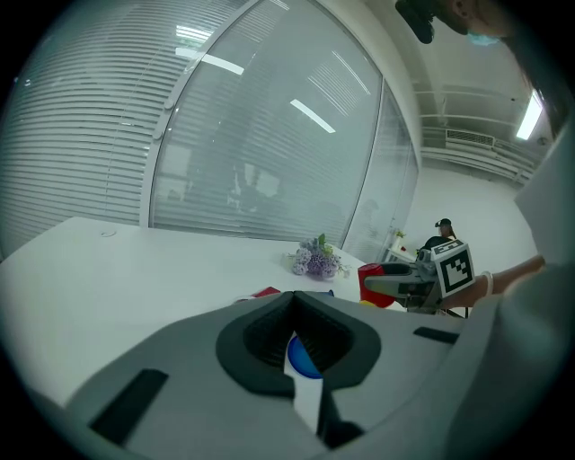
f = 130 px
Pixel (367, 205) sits 103.1 cm from the camera.
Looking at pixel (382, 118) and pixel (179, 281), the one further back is pixel (382, 118).
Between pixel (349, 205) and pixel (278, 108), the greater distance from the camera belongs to pixel (349, 205).
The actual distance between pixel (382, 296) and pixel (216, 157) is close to 57.4 cm.
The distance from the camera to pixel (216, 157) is 39.0 cm.
